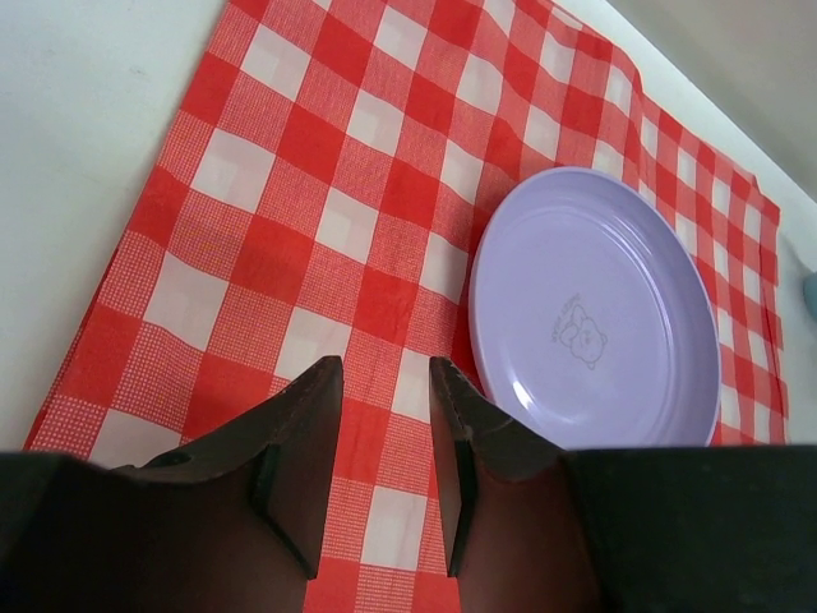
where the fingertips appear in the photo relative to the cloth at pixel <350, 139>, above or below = Below
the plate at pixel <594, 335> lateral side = Right
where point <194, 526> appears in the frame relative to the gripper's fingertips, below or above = Below
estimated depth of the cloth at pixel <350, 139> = 25.4 centimetres
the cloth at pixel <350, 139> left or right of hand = Left
